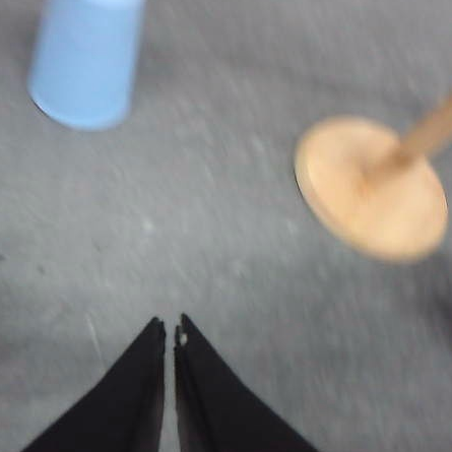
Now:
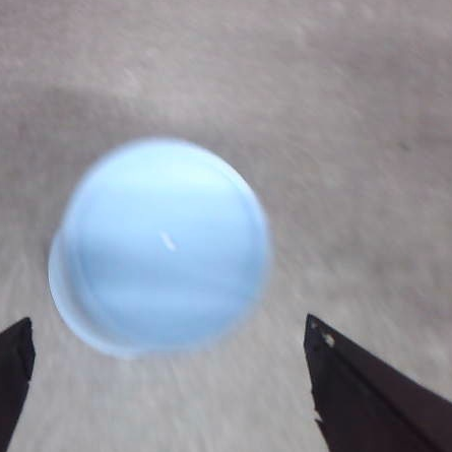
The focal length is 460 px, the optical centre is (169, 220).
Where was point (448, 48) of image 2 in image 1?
[248, 22]
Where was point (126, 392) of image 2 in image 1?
[76, 145]
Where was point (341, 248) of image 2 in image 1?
[198, 96]
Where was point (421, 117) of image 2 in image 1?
[236, 48]
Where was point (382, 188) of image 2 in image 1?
[218, 74]
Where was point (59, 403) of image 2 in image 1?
[35, 145]
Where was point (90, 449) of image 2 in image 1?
[55, 168]
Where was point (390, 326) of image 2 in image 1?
[230, 133]
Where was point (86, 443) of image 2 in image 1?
[53, 165]
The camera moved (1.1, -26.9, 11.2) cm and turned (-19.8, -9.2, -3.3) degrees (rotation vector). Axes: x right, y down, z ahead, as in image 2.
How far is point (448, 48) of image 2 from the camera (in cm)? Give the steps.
In image 1: (248, 22)
Lens distortion: small
Without the rotation = (248, 22) rotated by (19.8, 9.2, 3.3) degrees = (381, -220)
Disparity in y = -220 - 48 = -268 px
Pixels from centre = -220 - 220 = -440 px
Depth = (focal length * move down - pixels from centre * move ahead) / disparity = (460 * (-26.9) - (-440) * 11.2) / (-268) = (-12374 - (-4928)) / (-268) = -7446 / (-268) = 27.8 cm
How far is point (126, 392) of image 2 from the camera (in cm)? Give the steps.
In image 1: (76, 145)
Lens distortion: small
Without the rotation = (76, 145) rotated by (19.8, 9.2, 3.3) degrees = (155, -36)
Disparity in y = -36 - 392 = -428 px
Pixels from centre = -36 - 220 = -256 px
Depth = (focal length * move down - pixels from centre * move ahead) / disparity = (460 * (-26.9) - (-256) * 11.2) / (-428) = (-12374 - (-2867.2)) / (-428) = -9506.8 / (-428) = 22.2 cm
